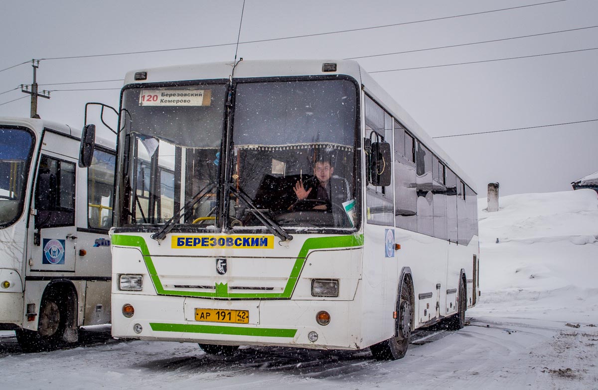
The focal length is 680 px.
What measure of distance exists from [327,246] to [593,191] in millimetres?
56243

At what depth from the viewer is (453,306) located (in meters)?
13.5

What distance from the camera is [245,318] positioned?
7086 millimetres

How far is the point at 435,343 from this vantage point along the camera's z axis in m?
12.0

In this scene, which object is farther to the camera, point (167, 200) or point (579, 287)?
point (579, 287)

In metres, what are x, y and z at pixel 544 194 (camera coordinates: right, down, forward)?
(20.85, -0.02, 57.53)

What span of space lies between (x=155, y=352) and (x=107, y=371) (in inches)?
79.6

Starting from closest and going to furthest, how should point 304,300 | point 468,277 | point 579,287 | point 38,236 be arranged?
point 304,300
point 38,236
point 468,277
point 579,287

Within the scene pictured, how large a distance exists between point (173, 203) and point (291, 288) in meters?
1.62

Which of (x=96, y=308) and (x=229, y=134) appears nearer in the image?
(x=229, y=134)

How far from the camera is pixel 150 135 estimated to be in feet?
25.4

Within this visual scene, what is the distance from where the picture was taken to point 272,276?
707cm

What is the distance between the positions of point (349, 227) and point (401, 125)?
9.68ft

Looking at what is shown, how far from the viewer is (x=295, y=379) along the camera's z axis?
7.45 metres

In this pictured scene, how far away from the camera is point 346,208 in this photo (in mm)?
7121

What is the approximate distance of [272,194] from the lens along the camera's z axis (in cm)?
720

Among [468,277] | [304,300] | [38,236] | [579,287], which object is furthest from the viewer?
[579,287]

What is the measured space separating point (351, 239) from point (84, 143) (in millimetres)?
3255

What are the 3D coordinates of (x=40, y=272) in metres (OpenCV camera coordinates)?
(-3.62, 1.08, 9.49)

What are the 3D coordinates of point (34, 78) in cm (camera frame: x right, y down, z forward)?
(-1502, -663, 3847)

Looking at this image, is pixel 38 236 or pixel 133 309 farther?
pixel 38 236

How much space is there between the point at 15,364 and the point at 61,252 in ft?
6.74

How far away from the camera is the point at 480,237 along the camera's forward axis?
42344 mm
